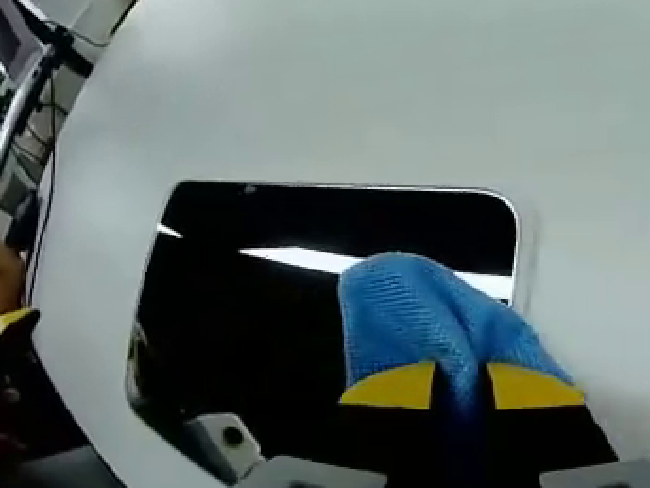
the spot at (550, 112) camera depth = 14cm
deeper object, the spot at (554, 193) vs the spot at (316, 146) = the spot at (316, 146)
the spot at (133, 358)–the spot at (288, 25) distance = 25cm
